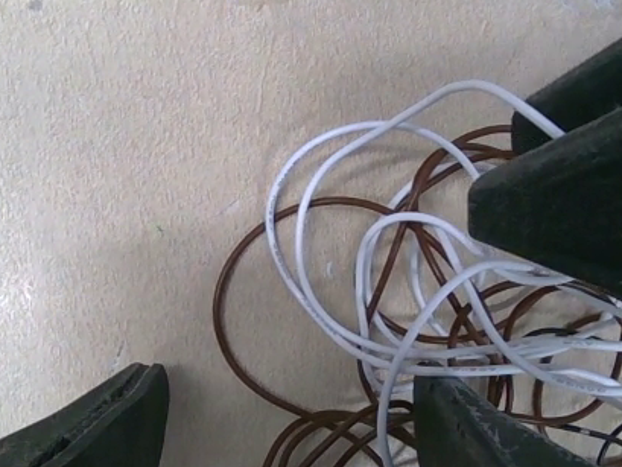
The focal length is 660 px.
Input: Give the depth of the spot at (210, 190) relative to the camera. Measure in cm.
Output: Approximately 15.7 centimeters.
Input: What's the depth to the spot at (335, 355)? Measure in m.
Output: Approximately 0.163 meters.
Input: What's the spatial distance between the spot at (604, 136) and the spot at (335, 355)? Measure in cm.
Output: Approximately 9.1 centimeters.
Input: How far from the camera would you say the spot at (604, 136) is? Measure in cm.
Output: Approximately 9.2 centimeters.
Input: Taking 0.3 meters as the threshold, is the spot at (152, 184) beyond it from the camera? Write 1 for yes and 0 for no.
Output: 0
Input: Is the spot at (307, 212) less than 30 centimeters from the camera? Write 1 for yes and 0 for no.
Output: 1
